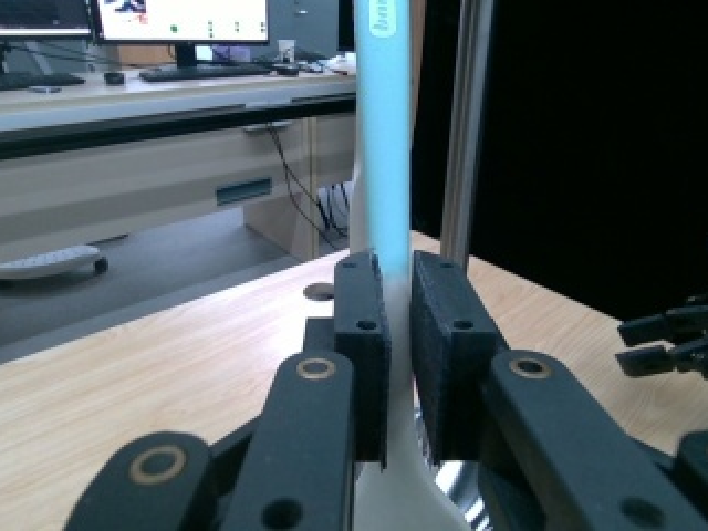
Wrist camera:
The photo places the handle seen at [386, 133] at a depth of 3.7 inches.
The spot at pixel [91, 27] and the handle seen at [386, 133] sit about 69.9 inches from each other.
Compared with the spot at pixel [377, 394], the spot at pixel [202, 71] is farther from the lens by 59.5 inches.
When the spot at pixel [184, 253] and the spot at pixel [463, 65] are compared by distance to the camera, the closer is the spot at pixel [463, 65].
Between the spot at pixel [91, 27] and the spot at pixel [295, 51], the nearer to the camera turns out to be the spot at pixel [91, 27].
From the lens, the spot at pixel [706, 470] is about 2.1 inches away.
